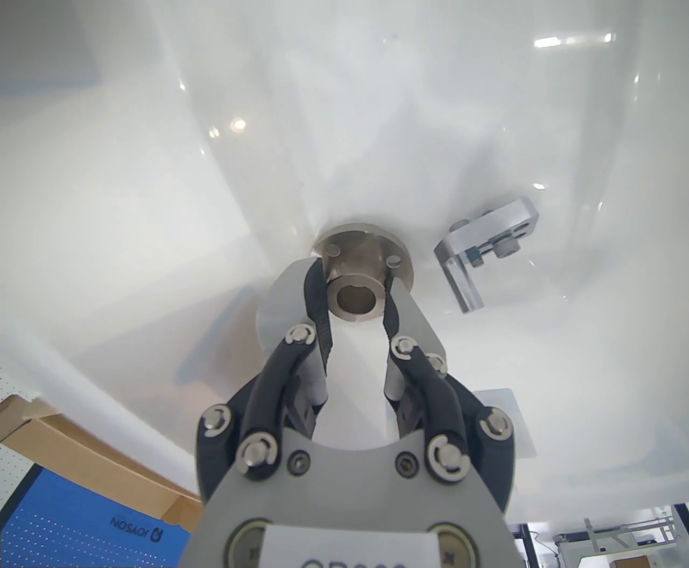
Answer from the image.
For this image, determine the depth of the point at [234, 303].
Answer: Approx. 0.164m.
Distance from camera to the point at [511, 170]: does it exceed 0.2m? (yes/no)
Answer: No.
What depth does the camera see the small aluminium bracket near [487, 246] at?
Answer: Approx. 0.115m.
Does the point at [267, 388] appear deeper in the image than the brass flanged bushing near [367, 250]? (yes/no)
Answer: No.
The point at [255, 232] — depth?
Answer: Approx. 0.134m.
